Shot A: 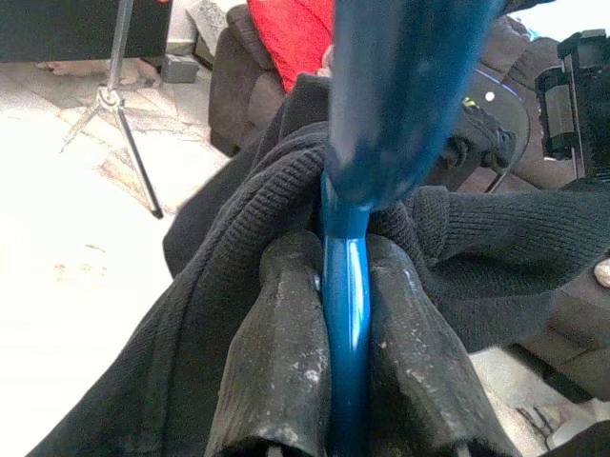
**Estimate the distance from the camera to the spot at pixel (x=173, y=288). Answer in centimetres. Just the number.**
10.9

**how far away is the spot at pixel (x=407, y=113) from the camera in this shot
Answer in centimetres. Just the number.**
6.0

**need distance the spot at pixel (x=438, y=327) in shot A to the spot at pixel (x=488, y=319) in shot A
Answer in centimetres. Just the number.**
7.5

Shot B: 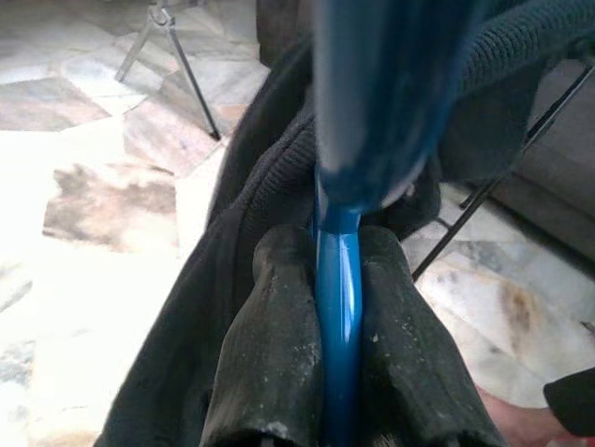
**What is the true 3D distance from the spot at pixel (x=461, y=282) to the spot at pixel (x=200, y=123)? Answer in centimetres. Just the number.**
92.6

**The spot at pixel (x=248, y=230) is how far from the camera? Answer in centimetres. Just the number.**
10.4

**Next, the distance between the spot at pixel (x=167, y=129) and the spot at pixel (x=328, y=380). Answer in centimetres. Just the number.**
118.2

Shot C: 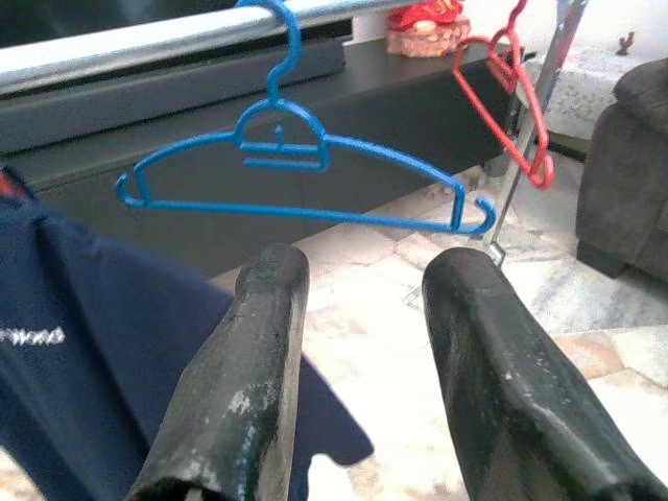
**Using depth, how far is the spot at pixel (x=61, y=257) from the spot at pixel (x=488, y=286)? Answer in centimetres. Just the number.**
22.5

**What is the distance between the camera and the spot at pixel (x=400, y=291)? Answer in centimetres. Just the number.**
116.5

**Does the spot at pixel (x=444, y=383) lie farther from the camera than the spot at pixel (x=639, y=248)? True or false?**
false

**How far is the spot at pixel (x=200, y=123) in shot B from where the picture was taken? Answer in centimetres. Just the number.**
118.7

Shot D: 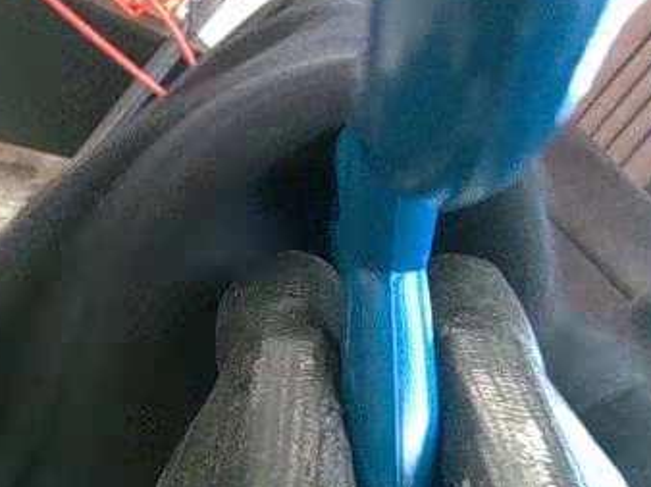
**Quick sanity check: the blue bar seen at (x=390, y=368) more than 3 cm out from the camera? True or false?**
true

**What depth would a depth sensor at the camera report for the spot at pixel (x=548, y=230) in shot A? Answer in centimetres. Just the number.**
11.1

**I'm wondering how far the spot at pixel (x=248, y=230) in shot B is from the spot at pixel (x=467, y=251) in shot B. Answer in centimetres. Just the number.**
120.0

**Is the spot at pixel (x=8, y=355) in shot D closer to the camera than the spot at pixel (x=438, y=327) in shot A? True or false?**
false

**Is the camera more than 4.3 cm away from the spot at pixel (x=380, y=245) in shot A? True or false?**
true

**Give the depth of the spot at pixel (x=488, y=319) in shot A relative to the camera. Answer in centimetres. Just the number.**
12.6

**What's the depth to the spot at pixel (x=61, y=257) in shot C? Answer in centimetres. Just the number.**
22.1

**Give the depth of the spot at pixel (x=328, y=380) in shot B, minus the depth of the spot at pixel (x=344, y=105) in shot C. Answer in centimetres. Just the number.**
-82.8

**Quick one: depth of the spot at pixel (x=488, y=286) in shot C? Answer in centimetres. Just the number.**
7.7

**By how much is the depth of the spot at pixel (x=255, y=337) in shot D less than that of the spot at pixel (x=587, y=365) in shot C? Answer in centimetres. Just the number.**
87.0

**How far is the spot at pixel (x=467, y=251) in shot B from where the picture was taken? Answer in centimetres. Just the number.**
117.0

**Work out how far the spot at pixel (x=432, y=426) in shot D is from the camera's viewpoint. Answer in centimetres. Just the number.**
6.6

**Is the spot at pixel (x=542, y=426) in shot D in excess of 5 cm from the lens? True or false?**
true

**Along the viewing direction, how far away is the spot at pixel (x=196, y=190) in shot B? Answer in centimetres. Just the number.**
101.8

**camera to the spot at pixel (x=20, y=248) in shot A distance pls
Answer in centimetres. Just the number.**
89.1

